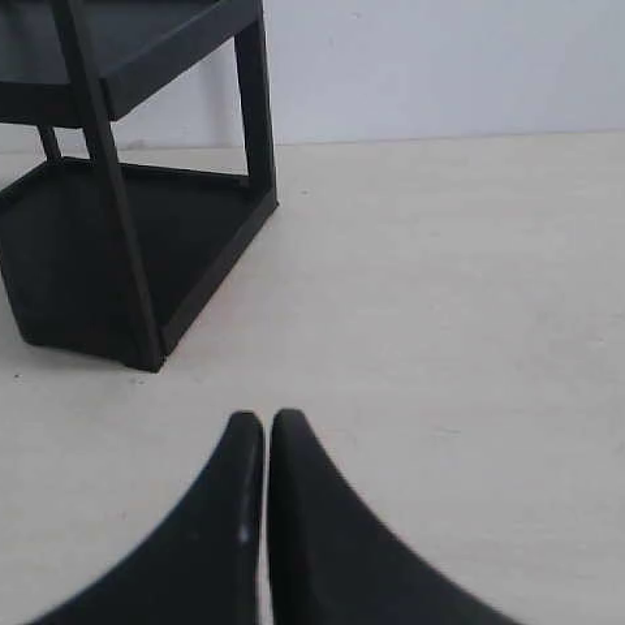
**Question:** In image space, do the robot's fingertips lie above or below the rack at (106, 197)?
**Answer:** below

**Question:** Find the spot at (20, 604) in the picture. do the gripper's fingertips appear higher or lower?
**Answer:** higher

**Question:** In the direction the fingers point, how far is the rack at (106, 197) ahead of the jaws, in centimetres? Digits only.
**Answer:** 23.6

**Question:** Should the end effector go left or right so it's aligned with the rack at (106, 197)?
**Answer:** left

